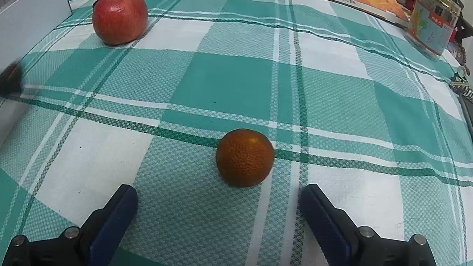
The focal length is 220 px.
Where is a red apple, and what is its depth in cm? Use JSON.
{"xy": [119, 17], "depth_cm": 18.7}
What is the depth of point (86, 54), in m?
0.214
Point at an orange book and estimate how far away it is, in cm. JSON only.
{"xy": [373, 0], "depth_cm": 30.2}
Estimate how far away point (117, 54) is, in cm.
20.7
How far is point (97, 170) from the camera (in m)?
0.125
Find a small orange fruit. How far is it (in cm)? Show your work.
Location: (244, 152)
Edge pixels: (215, 157), (274, 157)
Size in pixels = 274 - 215 = 59 px
Real size ≈ 3.0 cm
Depth = focal length * real size / size in pixels = 220 * 3.0 / 59 = 11.2 cm
